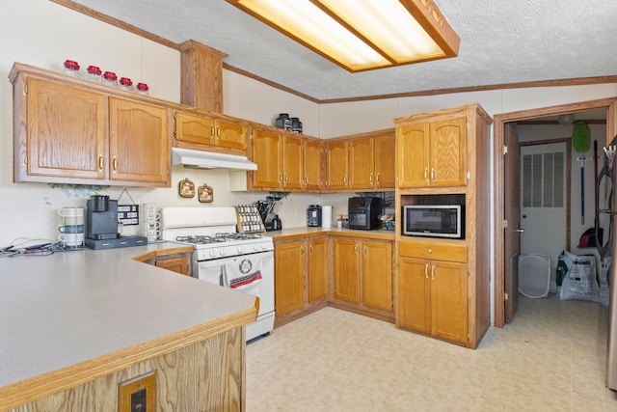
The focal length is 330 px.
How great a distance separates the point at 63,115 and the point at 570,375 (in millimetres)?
3959

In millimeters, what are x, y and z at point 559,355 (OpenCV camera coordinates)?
(2061, 1226, 2680)

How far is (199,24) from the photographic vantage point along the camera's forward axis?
8.61ft

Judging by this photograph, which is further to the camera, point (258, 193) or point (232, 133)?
point (258, 193)

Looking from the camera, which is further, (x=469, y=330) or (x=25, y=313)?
(x=469, y=330)

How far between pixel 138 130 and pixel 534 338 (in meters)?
3.89

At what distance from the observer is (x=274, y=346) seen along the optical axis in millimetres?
2855

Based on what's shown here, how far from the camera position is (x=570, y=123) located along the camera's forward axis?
4.25 metres

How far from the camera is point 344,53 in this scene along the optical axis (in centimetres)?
237

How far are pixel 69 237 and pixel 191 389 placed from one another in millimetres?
1940

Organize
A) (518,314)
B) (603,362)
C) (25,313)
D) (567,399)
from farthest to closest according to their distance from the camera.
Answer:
(518,314)
(603,362)
(567,399)
(25,313)

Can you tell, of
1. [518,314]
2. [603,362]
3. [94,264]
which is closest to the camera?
[94,264]

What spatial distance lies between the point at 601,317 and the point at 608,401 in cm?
191

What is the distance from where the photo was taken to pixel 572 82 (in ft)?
10.2

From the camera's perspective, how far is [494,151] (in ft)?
11.2

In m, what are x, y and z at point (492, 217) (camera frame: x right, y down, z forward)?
(1.92, 0.12, 3.41)

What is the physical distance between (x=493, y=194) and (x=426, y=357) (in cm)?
181

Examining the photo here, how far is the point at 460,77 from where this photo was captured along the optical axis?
329cm

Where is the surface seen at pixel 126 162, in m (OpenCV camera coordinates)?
(-1.36, -0.33, 2.45)

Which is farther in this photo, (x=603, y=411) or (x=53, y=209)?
(x=53, y=209)

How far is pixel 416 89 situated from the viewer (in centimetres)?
375

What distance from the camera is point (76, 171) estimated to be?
2.20 m

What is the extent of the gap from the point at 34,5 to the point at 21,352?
2.65 meters
